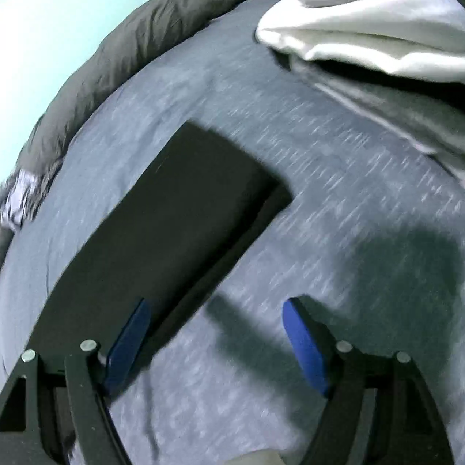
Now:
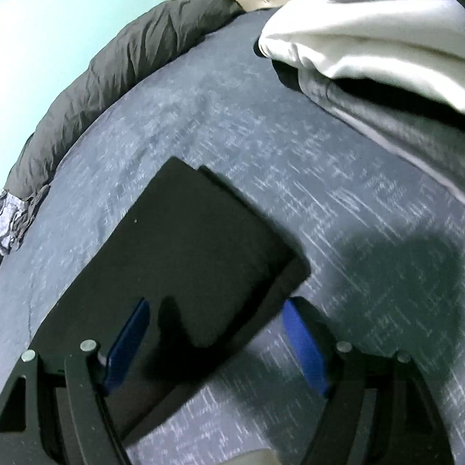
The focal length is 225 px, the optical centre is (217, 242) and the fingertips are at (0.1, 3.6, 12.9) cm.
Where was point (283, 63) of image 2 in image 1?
[274, 50]
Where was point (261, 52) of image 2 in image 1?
[257, 40]
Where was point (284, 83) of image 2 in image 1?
[279, 65]
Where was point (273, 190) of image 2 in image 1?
[266, 144]
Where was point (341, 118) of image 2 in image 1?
[322, 91]
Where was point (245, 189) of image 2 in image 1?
[245, 144]
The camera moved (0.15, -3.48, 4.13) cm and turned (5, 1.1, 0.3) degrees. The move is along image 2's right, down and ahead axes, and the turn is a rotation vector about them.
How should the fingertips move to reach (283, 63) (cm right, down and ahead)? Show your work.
In image 1: (274, 50)
Lens distortion: too large to triangulate
Depth by eye ≈ 15.8 cm
Right of the camera ≈ 6.3 cm
Down from the camera ≈ -17.2 cm
Offset = (right, down, depth) - fingertips = (6.3, -17.2, 15.8) - (0.1, 3.6, 12.9) = (6.2, -20.8, 2.9) cm
Between the fingers? no
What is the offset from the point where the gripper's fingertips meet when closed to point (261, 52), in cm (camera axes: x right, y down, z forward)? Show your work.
In image 1: (257, 40)
Lens distortion: too large to triangulate
Depth by eye ≈ 15.4 cm
Right of the camera ≈ 4.2 cm
Down from the camera ≈ -18.2 cm
Offset = (right, down, depth) - fingertips = (4.2, -18.2, 15.4) - (0.1, 3.6, 12.9) = (4.1, -21.8, 2.5) cm
Between the fingers? no
